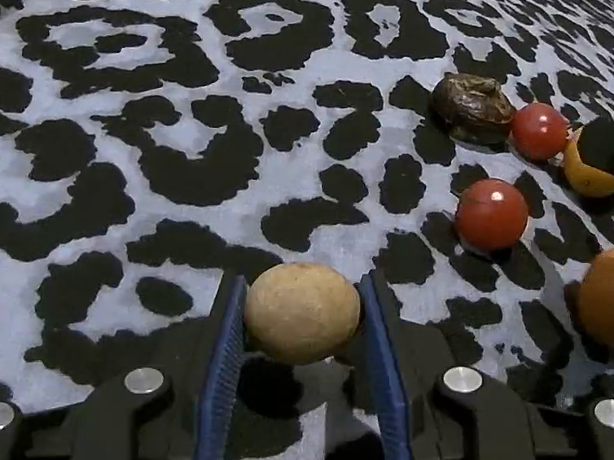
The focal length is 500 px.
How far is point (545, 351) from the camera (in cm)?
15.6
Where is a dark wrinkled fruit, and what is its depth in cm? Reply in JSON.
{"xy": [472, 107], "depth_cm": 22.3}
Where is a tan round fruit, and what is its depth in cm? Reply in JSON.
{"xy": [300, 308], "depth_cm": 10.8}
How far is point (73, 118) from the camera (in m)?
0.183
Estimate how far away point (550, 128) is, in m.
0.226
